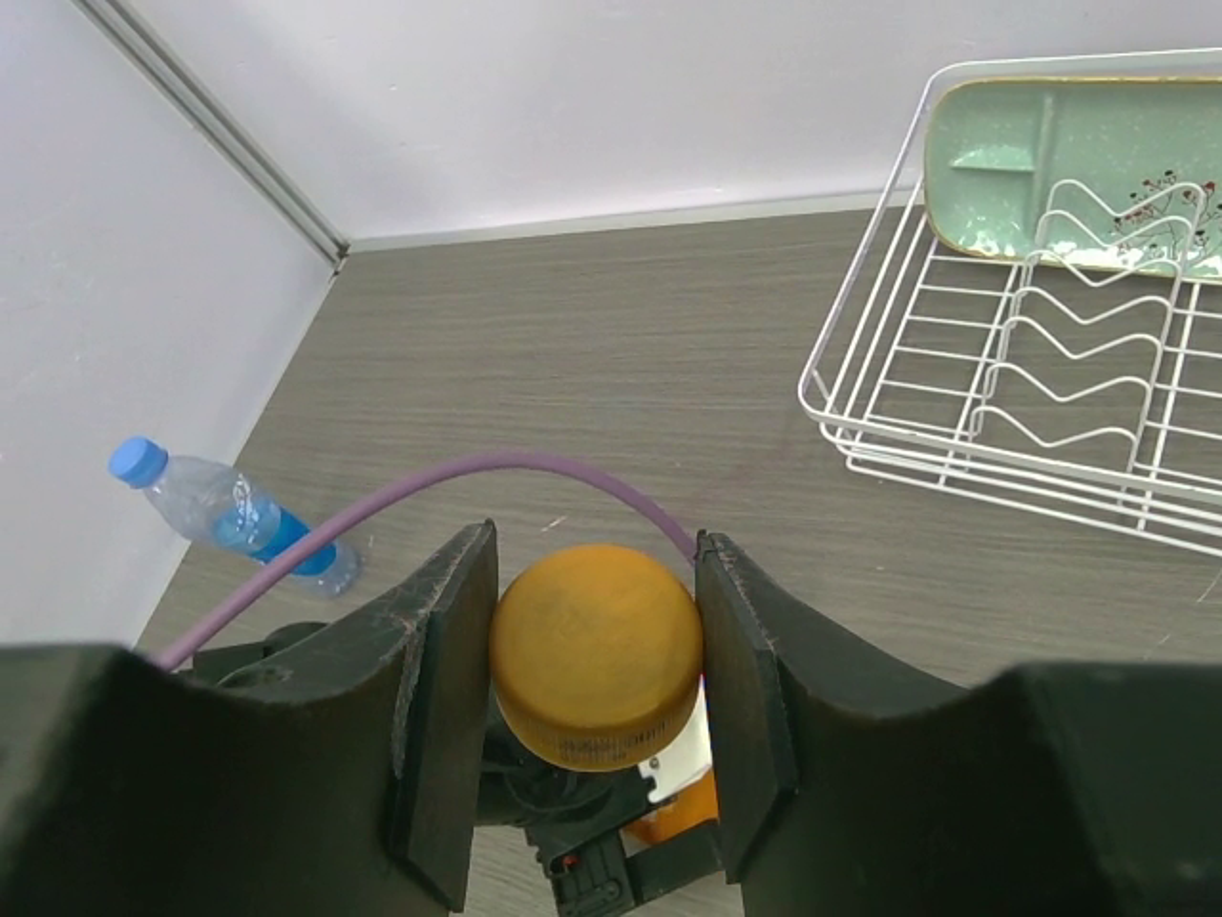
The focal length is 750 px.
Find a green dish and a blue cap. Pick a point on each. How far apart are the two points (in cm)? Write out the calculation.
Green dish: at (1012, 144), depth ≈ 49.2 cm
Blue cap: at (138, 463), depth ≈ 50.3 cm
Difference across the image ≈ 62.5 cm
Depth difference = 50.3 − 49.2 = 1.1 cm
Distance = √(difference across the image² + depth difference²) = √(62.5² + 1.1²) = 62.5 cm
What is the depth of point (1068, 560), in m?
0.450
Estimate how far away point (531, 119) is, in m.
0.719
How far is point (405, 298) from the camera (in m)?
0.850
